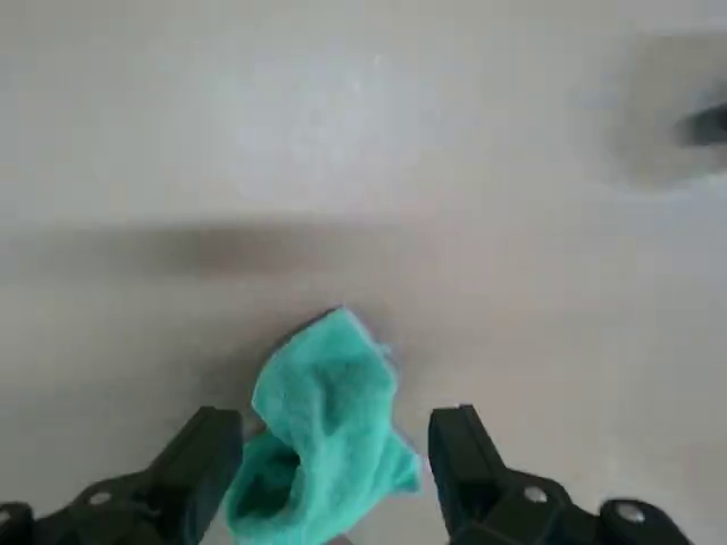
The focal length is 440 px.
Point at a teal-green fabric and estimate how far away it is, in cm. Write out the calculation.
Position in the image: (329, 457)
Edges: (265, 365), (355, 523)
Apparent span = sqrt((355 - 265)^2 + (523 - 365)^2) = 182 px
Real span ≈ 10.0 cm
Distance = focal length * real span / apparent span = 440 * 10.0 / 182 = 24.2 cm
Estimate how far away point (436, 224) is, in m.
0.260
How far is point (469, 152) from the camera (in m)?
0.255
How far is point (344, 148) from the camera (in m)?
0.240
